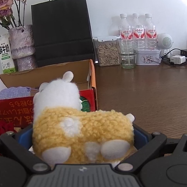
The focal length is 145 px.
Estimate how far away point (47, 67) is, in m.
0.432
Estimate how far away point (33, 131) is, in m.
0.111
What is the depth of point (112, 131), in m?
0.104
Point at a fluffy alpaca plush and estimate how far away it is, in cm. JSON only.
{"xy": [81, 129], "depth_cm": 10.6}
